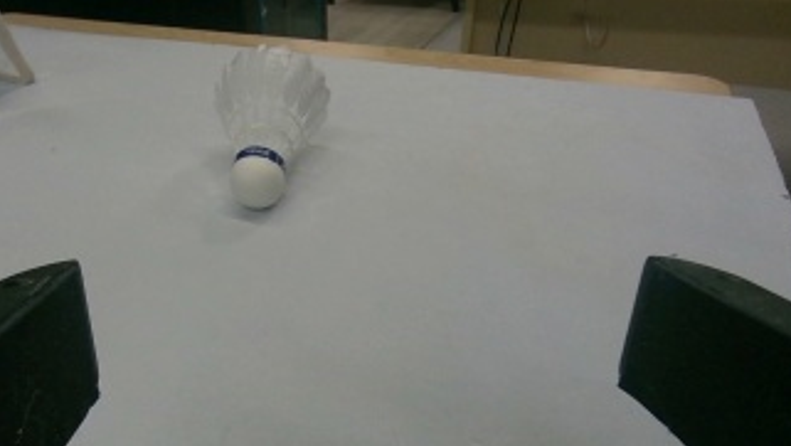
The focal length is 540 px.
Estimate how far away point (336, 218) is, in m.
0.253
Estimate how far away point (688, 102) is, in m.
0.320
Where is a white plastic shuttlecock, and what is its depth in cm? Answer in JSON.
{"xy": [272, 89], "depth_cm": 27.5}
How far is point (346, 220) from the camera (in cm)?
25.0
